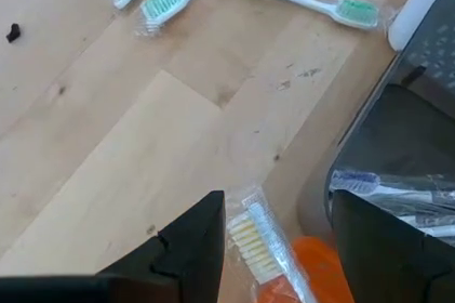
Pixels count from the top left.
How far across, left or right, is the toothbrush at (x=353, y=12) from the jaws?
right by 65 millimetres

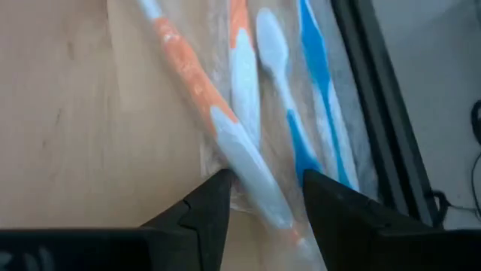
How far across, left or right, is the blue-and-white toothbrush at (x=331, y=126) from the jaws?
right by 32 millimetres

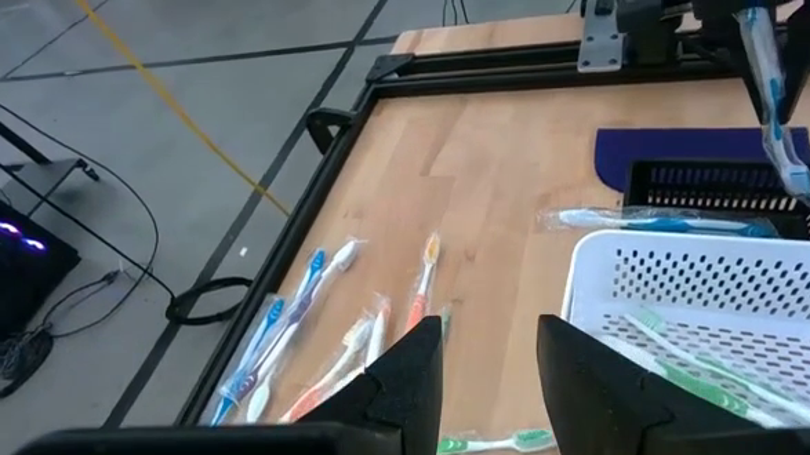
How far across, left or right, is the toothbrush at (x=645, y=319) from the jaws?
right by 147 millimetres

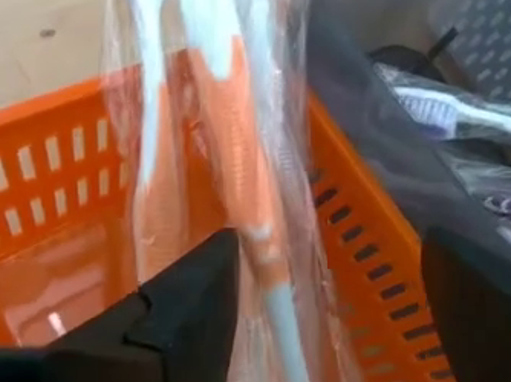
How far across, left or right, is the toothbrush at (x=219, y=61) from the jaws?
left by 26 millimetres

